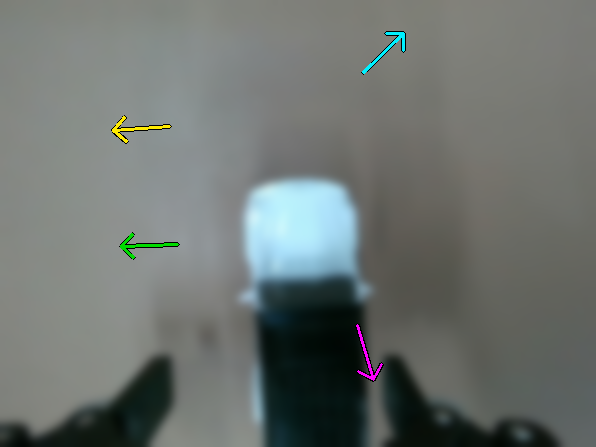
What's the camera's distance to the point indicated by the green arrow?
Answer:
roughly 0.181 m
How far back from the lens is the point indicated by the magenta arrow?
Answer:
roughly 0.194 m
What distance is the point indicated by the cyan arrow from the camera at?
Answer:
roughly 0.187 m
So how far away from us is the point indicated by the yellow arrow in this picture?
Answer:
roughly 0.179 m
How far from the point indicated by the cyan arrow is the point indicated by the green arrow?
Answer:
roughly 0.182 m
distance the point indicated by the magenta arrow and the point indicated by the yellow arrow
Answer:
roughly 0.187 m
